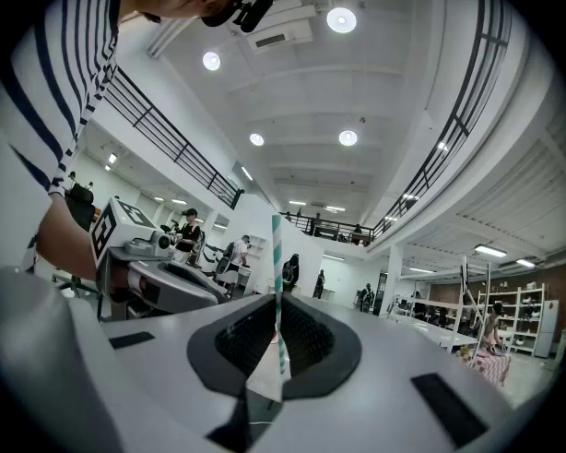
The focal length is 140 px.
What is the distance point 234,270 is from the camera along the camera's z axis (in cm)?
271.1

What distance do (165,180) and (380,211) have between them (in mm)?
9199

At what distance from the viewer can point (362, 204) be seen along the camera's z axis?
7765 millimetres

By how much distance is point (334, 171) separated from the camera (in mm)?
6187

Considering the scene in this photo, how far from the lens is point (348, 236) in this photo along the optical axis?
5949 millimetres

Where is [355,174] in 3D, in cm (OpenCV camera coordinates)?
(344.1, -243.8, 595.3)

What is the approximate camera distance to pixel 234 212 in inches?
218.62

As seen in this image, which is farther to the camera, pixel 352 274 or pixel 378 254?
pixel 352 274

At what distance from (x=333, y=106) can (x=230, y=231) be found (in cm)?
574.4

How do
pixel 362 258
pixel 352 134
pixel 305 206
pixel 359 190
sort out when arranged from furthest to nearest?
1. pixel 305 206
2. pixel 359 190
3. pixel 362 258
4. pixel 352 134

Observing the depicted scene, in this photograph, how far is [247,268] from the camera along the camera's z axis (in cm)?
432.3

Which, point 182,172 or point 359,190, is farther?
point 359,190

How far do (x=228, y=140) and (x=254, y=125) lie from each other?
126.9cm

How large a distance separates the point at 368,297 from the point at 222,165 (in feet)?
26.17

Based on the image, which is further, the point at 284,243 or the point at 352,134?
the point at 284,243

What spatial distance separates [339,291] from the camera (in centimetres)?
588.6

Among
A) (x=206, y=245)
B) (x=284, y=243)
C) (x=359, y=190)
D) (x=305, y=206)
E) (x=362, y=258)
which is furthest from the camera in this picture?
(x=305, y=206)

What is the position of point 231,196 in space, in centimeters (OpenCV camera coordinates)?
(-241.3, -143.8, 622.8)

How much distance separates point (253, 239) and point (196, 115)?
4709mm

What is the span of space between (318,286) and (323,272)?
731 mm

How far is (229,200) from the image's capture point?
19.441 ft

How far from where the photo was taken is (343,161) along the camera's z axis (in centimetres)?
553.2

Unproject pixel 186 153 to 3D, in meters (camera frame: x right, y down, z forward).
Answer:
(-3.016, -2.289, 3.518)
